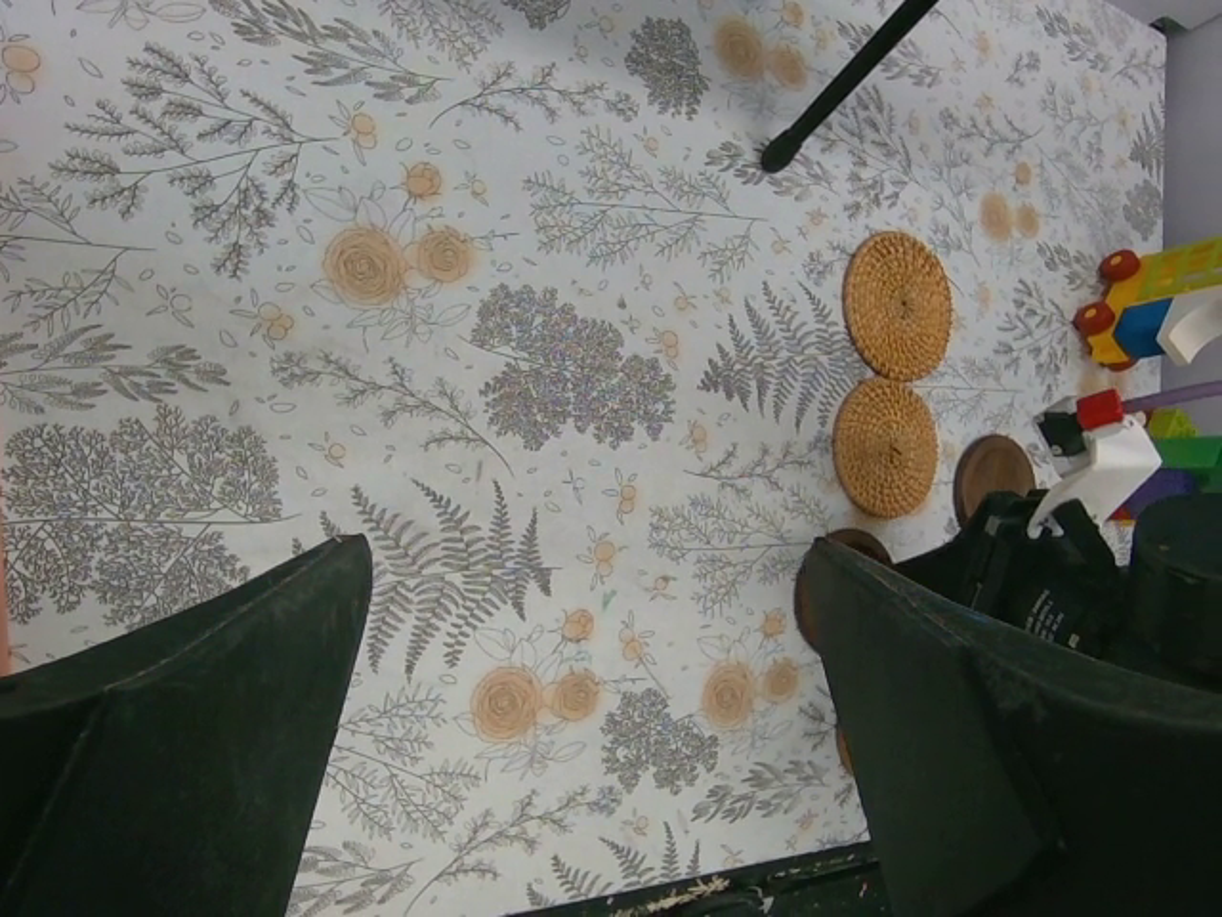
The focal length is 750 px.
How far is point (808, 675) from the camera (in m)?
0.49
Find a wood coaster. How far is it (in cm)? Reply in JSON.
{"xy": [995, 463], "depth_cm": 57.6}
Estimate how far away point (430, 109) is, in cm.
38.8
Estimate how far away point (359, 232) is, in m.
0.37
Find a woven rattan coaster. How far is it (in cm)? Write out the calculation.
Position in the image: (898, 287)
Edge pixels: (898, 234), (898, 379)
Span in the image = 379 - 234 = 145 px
Physical span: about 10.5 cm
Depth = focal length * physical span / span in the image = 750 * 10.5 / 145 = 54.3 cm
